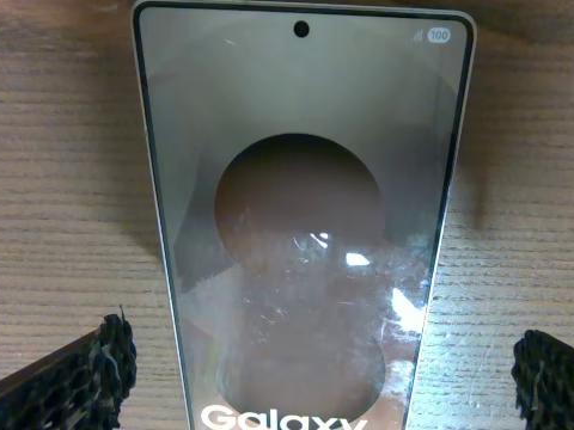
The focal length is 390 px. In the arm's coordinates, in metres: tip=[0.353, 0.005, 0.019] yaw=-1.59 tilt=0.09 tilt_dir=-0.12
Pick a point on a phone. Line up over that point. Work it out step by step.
Phone: pixel (305, 94)
Going straight down, the gripper lands at: (327, 303)
Error right in the picture ≈ -0.006 m
Error up in the picture ≈ 0.060 m
Picture right, in the arm's axes = (cos(yaw), sin(yaw)) = (cos(-1.59), sin(-1.59)) = (-0.019, -1.000)
Picture up, in the arm's axes = (-sin(yaw), cos(yaw)) = (1.000, -0.019)
Move = error right · picture right + error up · picture up = -0.006 · (-0.019, -1.000) + 0.060 · (1.000, -0.019) = (0.060, 0.005) m
New position = tip + move = (0.353, 0.005) + (0.060, 0.005) = (0.413, 0.010) m
Distance to move = √(0.060² + 0.005²) = 0.060 m
Lined up already (within 0.02 m)? 0.060 ≥ 0.02, so no
